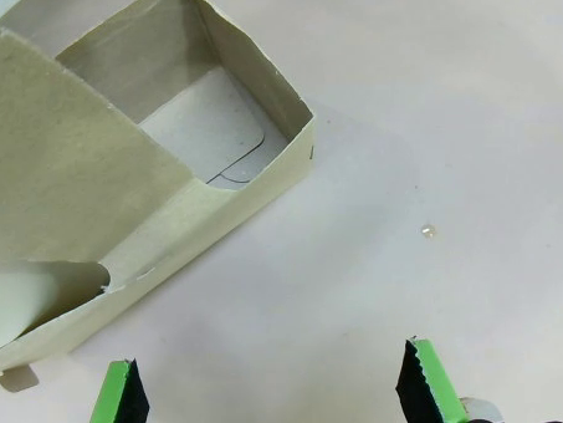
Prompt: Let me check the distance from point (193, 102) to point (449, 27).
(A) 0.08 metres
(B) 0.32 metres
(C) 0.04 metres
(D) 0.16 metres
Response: (D)

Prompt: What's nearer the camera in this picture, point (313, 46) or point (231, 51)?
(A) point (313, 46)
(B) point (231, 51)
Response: (B)

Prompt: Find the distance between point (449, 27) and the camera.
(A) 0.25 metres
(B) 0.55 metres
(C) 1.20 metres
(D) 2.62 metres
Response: (A)

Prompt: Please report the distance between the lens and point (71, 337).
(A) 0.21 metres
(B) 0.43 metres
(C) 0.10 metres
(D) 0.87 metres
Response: (A)

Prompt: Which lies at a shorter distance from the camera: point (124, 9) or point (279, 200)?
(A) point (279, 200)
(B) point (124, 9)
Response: (B)

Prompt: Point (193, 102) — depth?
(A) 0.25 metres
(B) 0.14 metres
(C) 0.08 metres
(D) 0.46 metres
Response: (A)

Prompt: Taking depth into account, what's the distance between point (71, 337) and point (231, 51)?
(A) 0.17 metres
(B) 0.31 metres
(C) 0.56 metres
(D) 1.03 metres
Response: (A)

